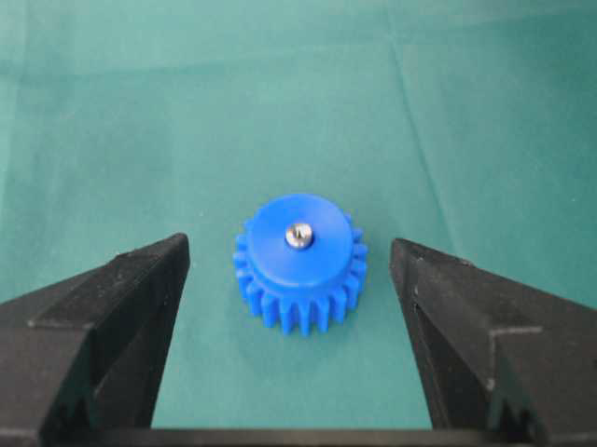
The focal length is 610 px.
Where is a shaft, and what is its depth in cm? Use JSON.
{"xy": [298, 234], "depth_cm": 27.8}
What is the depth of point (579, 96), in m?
0.374
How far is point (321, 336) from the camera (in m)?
0.303
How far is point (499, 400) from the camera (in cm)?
10.1
